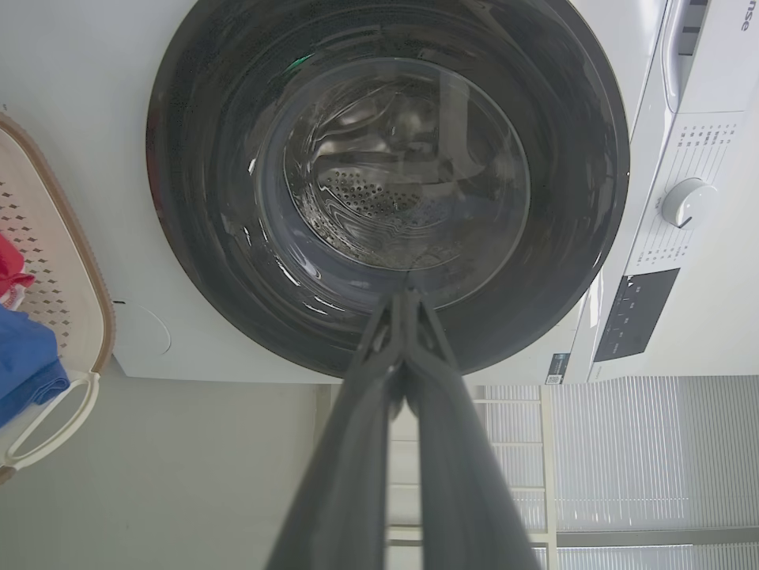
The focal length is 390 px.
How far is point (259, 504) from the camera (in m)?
1.171
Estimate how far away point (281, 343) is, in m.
0.506
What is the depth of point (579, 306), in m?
0.514
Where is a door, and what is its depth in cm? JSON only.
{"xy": [233, 199], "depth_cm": 42.0}
